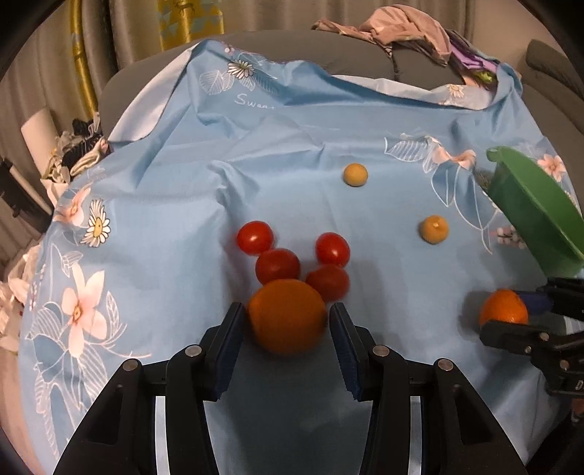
Find the distance between the blue flowered cloth seen at 175,190 and the camera.
Approximately 198mm.
Find the distance between the point at 378,181 and the camera.
Approximately 235mm.
Find the distance between the point at 132,342 and the camera.
Approximately 129mm.
Find the distance between the point at 326,409 and the camera.
Approximately 107mm.
Find the distance between the point at 344,404 and the camera.
Approximately 108mm.
Find the distance between the point at 326,191 and the camera.
Approximately 223mm.
What's the z-distance of the point at 239,203 from the camera?
Approximately 207mm.
depth of the point at 429,326
Approximately 135mm.
